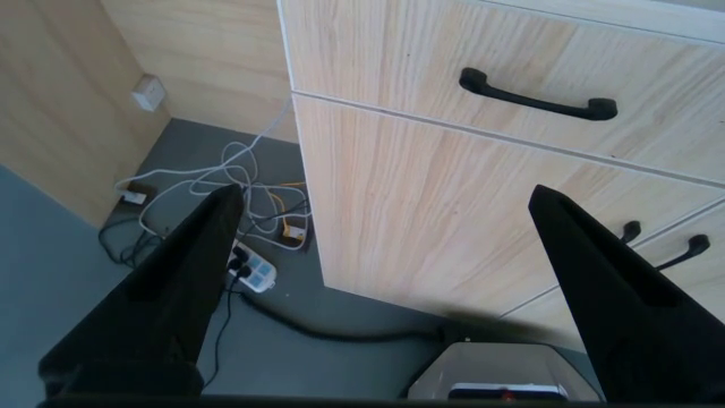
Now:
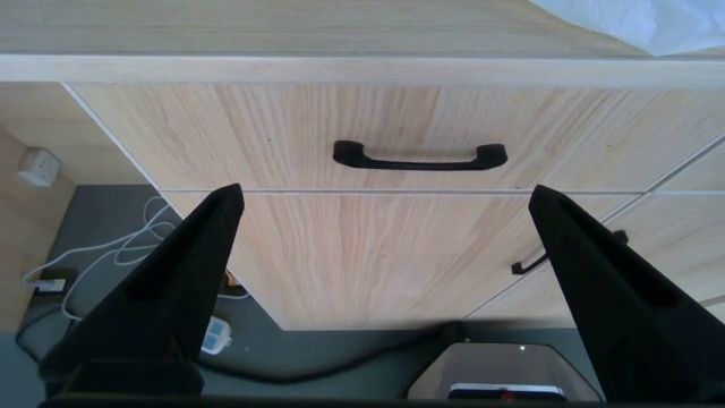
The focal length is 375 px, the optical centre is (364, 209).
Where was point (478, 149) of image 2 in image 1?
[590, 101]
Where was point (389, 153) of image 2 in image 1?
[507, 90]
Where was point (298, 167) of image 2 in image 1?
[421, 89]
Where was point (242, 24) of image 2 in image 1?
out of view
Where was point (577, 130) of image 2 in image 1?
[693, 98]
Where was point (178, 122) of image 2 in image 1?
[342, 22]
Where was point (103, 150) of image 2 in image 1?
[204, 88]
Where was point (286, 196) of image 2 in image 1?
[396, 121]
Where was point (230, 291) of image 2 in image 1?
[284, 241]
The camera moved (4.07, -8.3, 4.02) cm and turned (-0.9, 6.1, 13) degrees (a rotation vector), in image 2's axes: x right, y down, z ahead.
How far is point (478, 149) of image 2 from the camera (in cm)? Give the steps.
Match in image 1: (590, 101)
Lens distortion: small
Corrected for the turn = (590, 101) rotated by (0.9, -6.1, -13) degrees = (511, 59)
Shift in y = 59 - 149 = -90 px
Pixels from centre = 59 - 209 = -150 px
Depth = (focal length × move down - pixels from centre × move ahead) / shift = (375 × (-8.3) - (-150) × 4.02) / (-90) = (-3112.5 - (-603)) / (-90) = -2509.5 / (-90) = 27.9 cm
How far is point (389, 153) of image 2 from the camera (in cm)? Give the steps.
Match in image 1: (507, 90)
Lens distortion: small
Corrected for the turn = (507, 90) rotated by (0.9, -6.1, -13) degrees = (434, 63)
Shift in y = 63 - 153 = -90 px
Pixels from centre = 63 - 209 = -146 px
Depth = (focal length × move down - pixels from centre × move ahead) / shift = (375 × (-8.3) - (-146) × 4.02) / (-90) = (-3112.5 - (-586.92)) / (-90) = -2525.58 / (-90) = 28.1 cm
